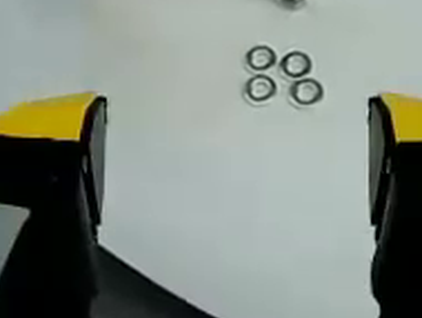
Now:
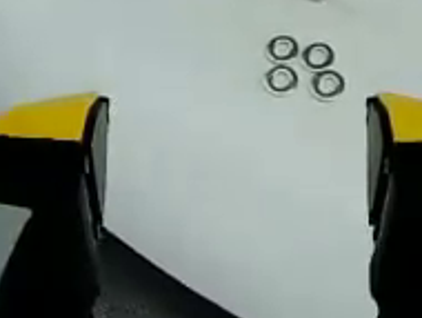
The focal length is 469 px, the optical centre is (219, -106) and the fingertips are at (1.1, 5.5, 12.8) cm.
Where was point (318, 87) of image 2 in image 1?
[296, 96]
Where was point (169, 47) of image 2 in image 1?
[151, 61]
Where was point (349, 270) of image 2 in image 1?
[347, 275]
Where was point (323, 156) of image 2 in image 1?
[309, 165]
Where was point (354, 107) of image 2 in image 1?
[334, 114]
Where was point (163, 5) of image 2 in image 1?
[142, 20]
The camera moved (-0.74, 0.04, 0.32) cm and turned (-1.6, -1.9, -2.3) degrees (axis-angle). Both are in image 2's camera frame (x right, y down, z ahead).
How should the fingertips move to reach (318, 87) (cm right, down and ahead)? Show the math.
In image 1: (296, 96)
Lens distortion: too large to triangulate
Estimated depth: about 24.7 cm
Right of the camera: about 5.6 cm
Down from the camera: about 11.0 cm
From the fingertips = (right, down, depth) - fingertips = (5.6, 11.0, 24.7) - (1.1, 5.5, 12.8) = (4.5, 5.5, 11.9) cm
Between the fingers? no
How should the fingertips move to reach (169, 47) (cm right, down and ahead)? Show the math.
In image 1: (151, 61)
Lens distortion: too large to triangulate
Estimated depth: about 29.0 cm
Right of the camera: about -3.2 cm
Down from the camera: about 9.9 cm
From the fingertips = (right, down, depth) - fingertips = (-3.2, 9.9, 29.0) - (1.1, 5.5, 12.8) = (-4.3, 4.4, 16.2) cm
Between the fingers? no
